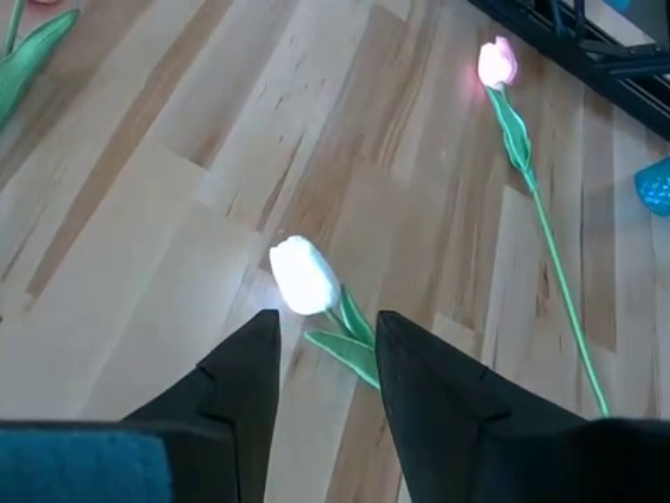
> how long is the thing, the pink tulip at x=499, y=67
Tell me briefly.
0.049 m.
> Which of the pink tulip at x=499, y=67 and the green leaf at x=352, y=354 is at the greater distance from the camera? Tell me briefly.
The pink tulip is the more distant one.
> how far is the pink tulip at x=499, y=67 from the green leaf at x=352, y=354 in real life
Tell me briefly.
It's about 0.309 m.
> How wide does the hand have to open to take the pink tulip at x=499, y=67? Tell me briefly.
About 0.031 m.
